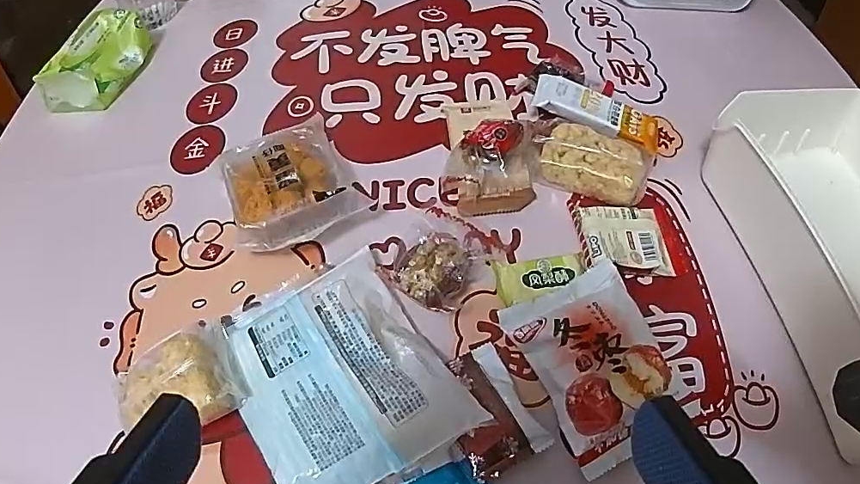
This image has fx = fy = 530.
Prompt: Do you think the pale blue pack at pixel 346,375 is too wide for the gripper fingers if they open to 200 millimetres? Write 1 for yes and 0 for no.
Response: 0

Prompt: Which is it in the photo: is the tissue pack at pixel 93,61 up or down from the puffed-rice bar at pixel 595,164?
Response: up

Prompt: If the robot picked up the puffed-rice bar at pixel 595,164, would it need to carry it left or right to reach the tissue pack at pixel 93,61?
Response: left

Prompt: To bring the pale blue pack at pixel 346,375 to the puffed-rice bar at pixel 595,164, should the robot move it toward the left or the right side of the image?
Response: right

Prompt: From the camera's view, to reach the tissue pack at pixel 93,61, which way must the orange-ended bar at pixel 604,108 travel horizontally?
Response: left

